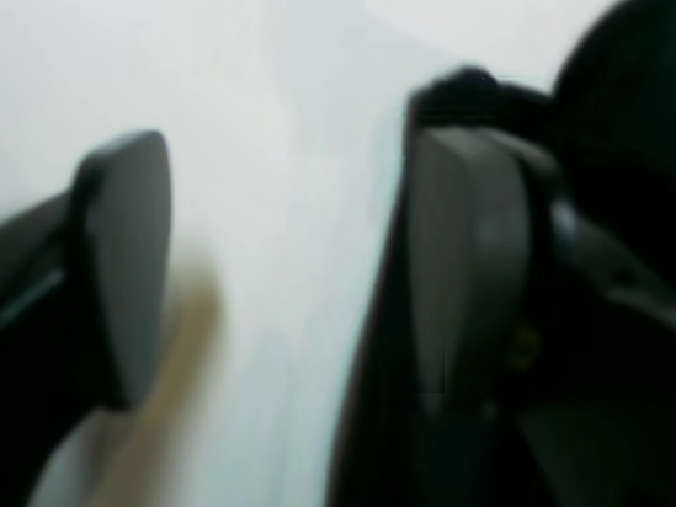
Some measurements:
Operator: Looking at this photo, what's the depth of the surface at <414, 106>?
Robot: 198 millimeters
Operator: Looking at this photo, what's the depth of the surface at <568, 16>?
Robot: 229 millimeters
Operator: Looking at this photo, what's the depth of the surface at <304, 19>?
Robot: 173 millimeters
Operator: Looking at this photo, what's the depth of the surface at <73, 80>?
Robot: 144 millimeters
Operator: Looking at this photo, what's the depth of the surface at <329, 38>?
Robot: 178 millimeters
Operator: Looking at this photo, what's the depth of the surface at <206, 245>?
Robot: 171 millimeters
